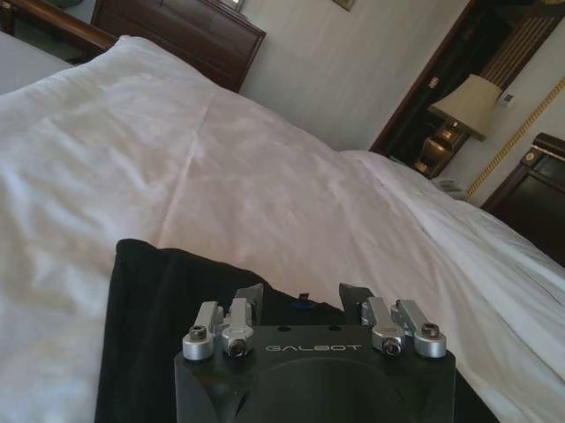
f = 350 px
Work out how far the spot at (126, 372) is from the camera's viewpoint. (in cm) Answer in a sentence. -> Relative to the camera, the spot at (126, 372) sits at a depth of 25.6 centimeters.
How far is the spot at (65, 271) from where the picture was taken, in cm? Answer in a sentence. -> The distance between the lens and the spot at (65, 271) is 31.0 centimeters.
How far away from the viewer does the spot at (210, 228) sit, in cm? Answer in a sentence. -> By my estimate, the spot at (210, 228) is 47.5 centimeters from the camera.
The spot at (374, 99) nearer to the lens than the spot at (111, 169)? -> No
am i right that the spot at (145, 276) is further from camera than the spot at (508, 16) -> No
The spot at (65, 271) from the spot at (374, 99), distance, in cm? Answer in a sentence. -> A string stretched from the spot at (65, 271) to the spot at (374, 99) would measure 363.1 centimeters.
I'd like to know the distance between the spot at (111, 169) and the spot at (145, 276). (in cm) Answer in a sentence. -> From the spot at (111, 169) to the spot at (145, 276) it is 21.4 centimeters.
